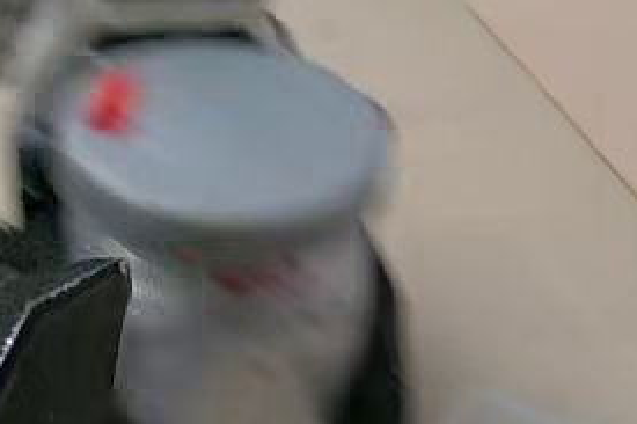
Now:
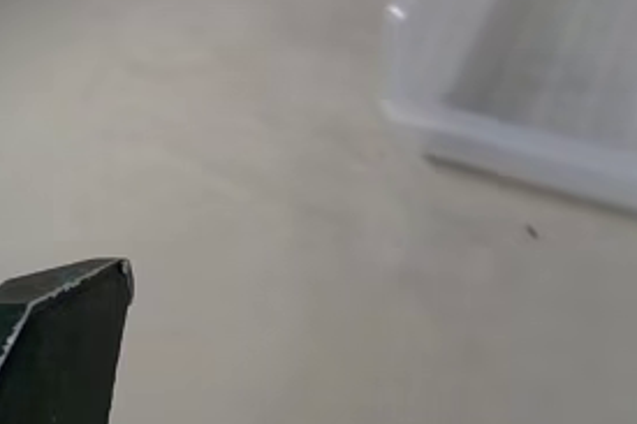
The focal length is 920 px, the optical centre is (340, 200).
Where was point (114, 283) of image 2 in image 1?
on the gripper
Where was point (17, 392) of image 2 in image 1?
on the gripper
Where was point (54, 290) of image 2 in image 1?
on the gripper
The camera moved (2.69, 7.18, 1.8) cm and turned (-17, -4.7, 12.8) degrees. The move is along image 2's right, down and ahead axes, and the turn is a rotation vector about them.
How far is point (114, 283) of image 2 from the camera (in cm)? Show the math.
Match in image 1: it moves with the camera, so can't triangulate
Depth ≈ 9.8 cm
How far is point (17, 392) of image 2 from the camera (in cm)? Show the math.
Match in image 1: it moves with the camera, so can't triangulate
Depth ≈ 7.0 cm
